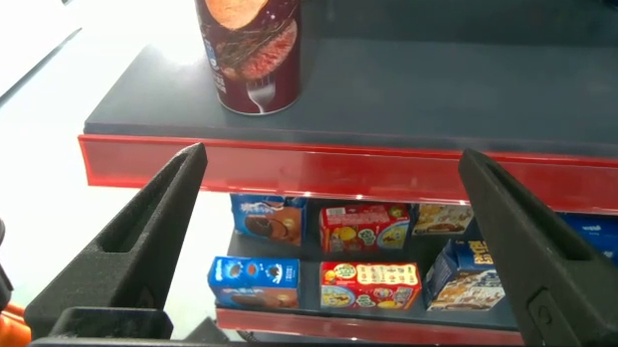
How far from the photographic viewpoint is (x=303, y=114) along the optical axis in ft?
0.771

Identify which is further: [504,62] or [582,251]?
[504,62]

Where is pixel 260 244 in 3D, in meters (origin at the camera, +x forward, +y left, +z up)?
(0.599, 0.090, -0.131)

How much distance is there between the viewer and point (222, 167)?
23.3 cm

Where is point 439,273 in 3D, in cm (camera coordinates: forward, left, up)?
(47.9, -19.3, -14.9)

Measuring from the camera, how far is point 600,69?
0.274m

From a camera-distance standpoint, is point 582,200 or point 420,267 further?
point 420,267

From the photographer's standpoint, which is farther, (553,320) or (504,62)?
(504,62)

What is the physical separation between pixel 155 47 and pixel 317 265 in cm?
41.8

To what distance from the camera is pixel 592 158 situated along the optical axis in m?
0.215

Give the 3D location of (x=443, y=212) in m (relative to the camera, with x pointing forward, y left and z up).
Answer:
(0.570, -0.236, -0.068)

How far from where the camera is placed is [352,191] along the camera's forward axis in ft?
0.765

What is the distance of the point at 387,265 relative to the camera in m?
0.491

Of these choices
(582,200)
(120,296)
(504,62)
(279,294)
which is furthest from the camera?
(279,294)

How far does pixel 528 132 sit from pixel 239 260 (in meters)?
0.404

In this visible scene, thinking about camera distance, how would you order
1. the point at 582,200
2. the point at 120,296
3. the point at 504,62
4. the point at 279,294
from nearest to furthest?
the point at 120,296
the point at 582,200
the point at 504,62
the point at 279,294

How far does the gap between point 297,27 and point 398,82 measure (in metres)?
0.098

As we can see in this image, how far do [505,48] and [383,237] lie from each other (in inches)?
13.85

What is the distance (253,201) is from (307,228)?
0.117 m

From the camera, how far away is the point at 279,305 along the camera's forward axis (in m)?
0.512

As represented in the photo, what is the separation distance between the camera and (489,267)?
420 millimetres

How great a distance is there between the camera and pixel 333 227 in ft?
1.773

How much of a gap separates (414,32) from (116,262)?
1.054 ft
